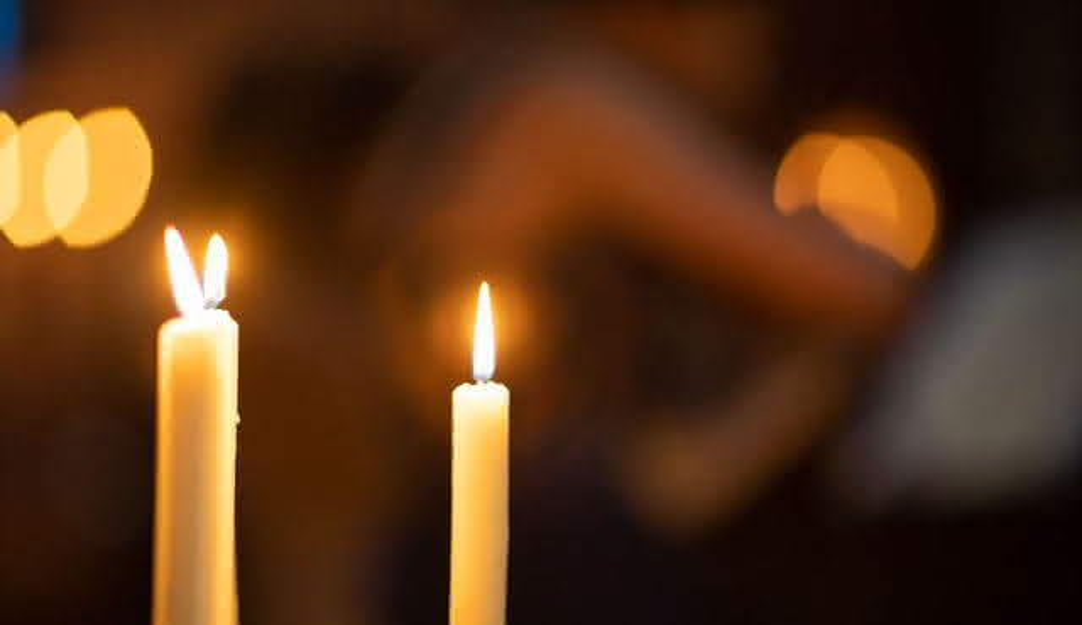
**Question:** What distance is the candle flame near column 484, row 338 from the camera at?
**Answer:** approx. 20.8 inches

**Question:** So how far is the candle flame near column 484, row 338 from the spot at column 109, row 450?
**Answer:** approx. 10.9 inches

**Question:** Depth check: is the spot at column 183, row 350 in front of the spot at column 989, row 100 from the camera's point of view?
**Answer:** yes

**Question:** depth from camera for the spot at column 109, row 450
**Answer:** approx. 28.3 inches

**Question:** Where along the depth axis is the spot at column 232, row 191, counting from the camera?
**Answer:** approx. 28.4 inches

